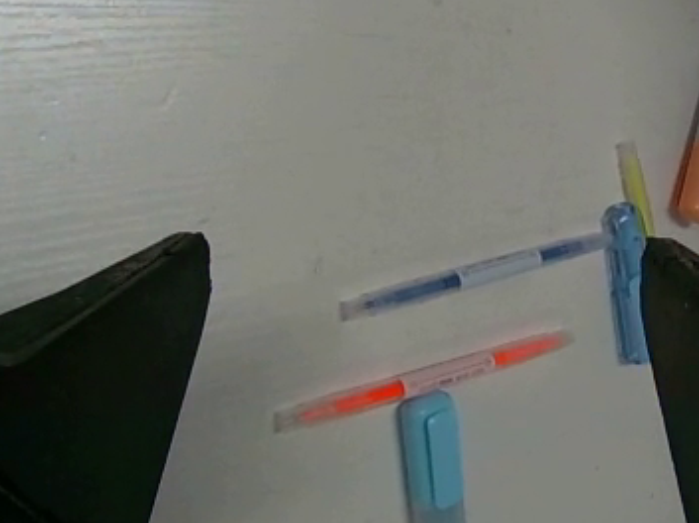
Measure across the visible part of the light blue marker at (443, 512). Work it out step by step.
Physical span ≈ 2.3 cm
Edge pixels: (411, 517), (464, 510)
Span in the image = sqrt((464 - 411)^2 + (517 - 510)^2) = 53 px
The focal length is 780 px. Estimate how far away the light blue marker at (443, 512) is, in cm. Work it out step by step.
Depth = focal length * physical span / span in the image = 780 * 2.3 / 53 = 33.8 cm
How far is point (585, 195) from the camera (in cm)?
39.0
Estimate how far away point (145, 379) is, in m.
0.120
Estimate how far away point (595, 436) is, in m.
0.398
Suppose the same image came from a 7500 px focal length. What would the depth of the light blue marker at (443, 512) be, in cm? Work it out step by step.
Depth = focal length * physical span / span in the image = 7500 * 2.3 / 53 = 325.5 cm
